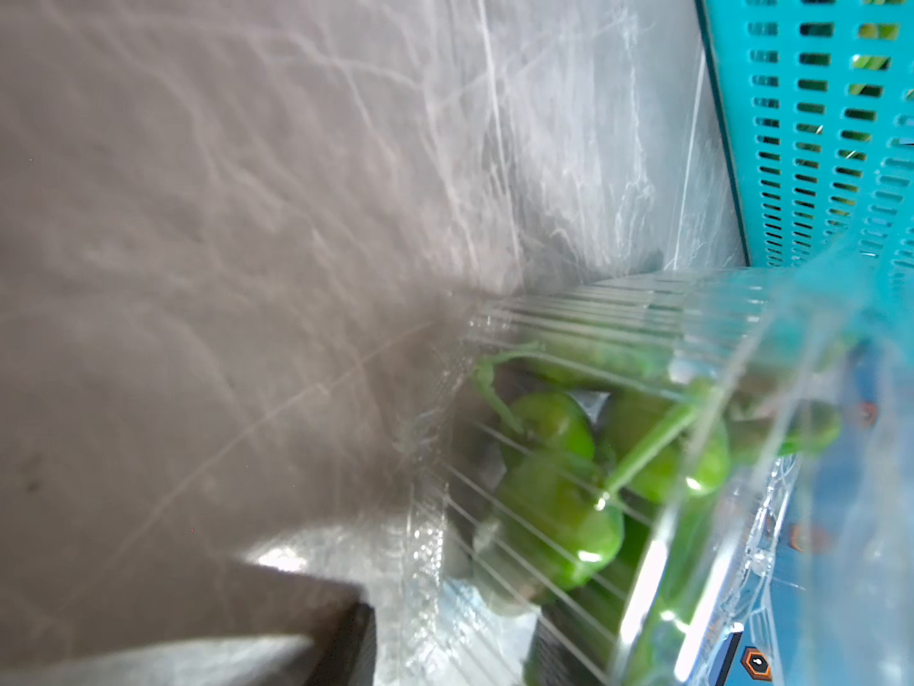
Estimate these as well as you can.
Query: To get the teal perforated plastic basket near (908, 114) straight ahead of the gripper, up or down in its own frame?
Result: up
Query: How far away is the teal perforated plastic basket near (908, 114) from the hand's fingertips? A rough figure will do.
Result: 0.18m
